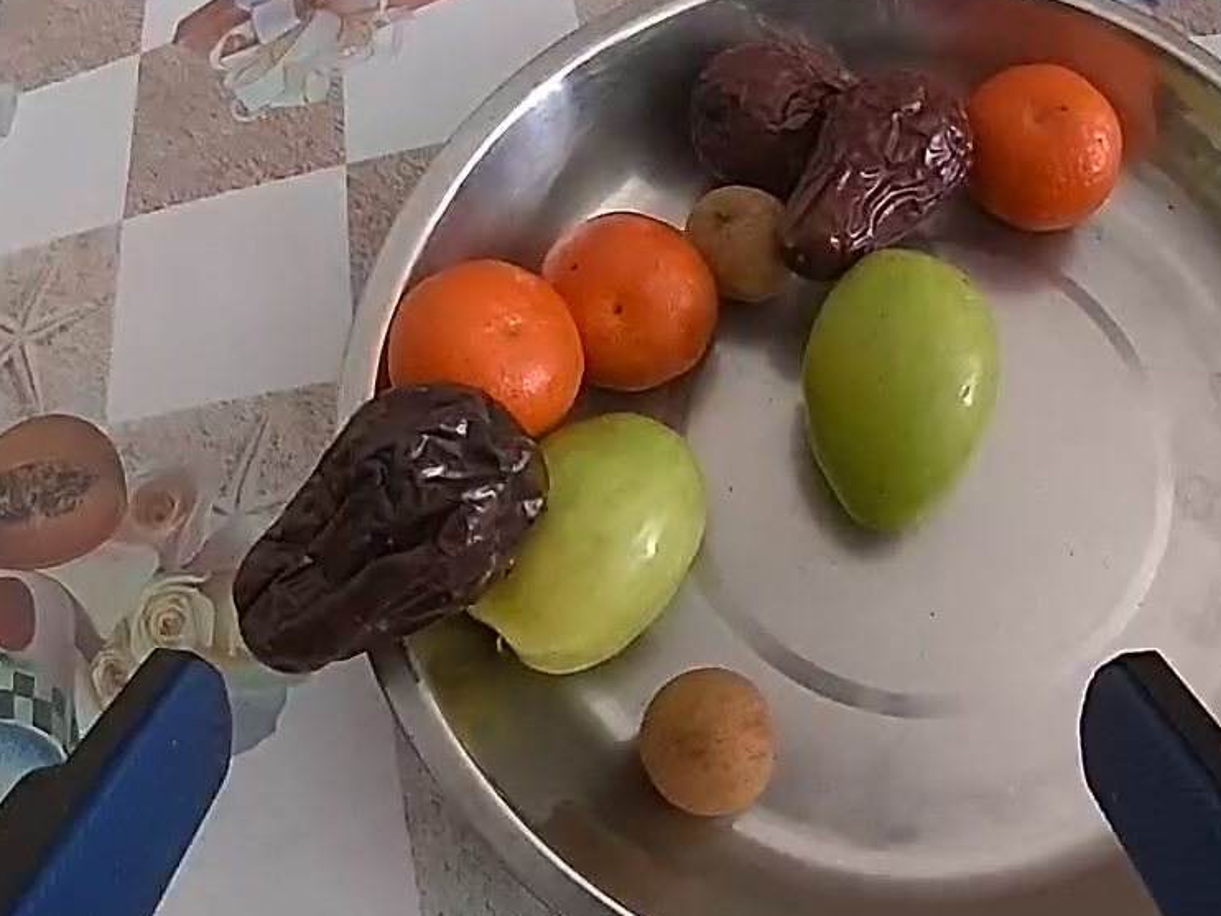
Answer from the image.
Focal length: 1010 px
For the small round tan fruit at <703, 744>, the width is 2.3 centimetres.
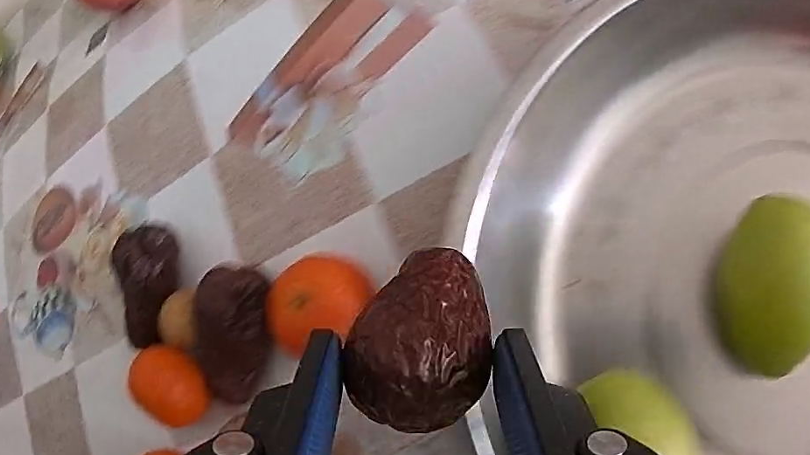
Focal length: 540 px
For the dark wrinkled fruit at <416, 354>, the width is 3.9 centimetres.
